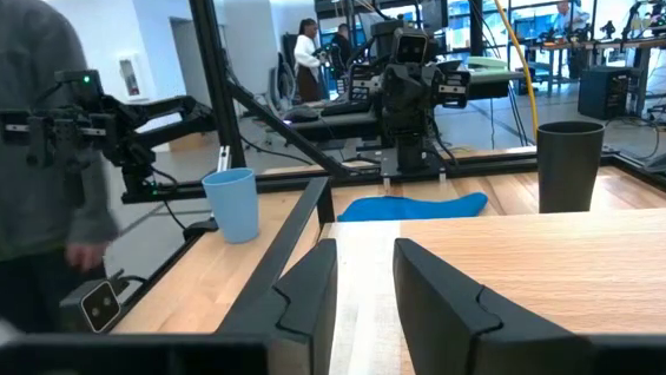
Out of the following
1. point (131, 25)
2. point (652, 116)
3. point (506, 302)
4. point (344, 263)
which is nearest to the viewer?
point (506, 302)

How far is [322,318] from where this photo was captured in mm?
69

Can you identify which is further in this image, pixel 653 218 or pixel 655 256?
pixel 653 218

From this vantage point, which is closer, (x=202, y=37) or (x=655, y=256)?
(x=655, y=256)

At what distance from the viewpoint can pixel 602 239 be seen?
0.640ft

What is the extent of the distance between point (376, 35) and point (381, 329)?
0.576 m

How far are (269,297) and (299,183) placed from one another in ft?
2.401

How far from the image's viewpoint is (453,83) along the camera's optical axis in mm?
585

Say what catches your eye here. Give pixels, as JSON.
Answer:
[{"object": "grey sleeve", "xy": [84, 197]}]

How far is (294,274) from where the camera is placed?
0.265ft

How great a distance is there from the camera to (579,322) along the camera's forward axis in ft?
0.469

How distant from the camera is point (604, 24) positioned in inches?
177.68

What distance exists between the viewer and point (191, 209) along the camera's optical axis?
87.6 centimetres

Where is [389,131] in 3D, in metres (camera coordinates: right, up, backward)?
(0.110, 0.109, -0.744)

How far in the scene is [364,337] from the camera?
150 millimetres

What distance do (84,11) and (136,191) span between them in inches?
216.47

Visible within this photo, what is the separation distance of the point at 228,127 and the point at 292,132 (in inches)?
5.12

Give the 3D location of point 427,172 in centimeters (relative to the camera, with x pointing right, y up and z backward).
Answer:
(18.4, 2.9, -74.9)
